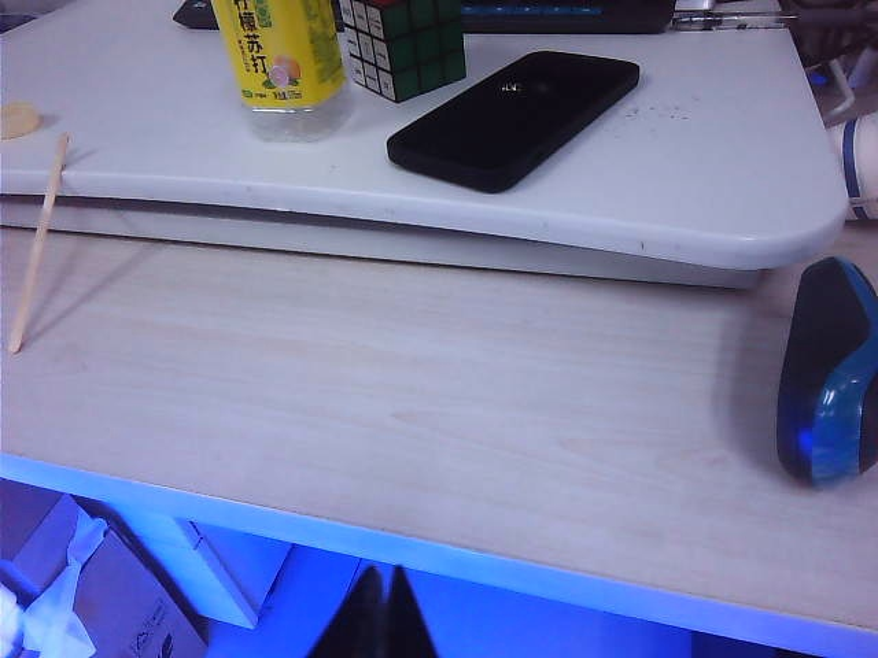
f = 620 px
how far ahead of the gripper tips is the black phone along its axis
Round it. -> 30 centimeters
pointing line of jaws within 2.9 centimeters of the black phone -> Nope
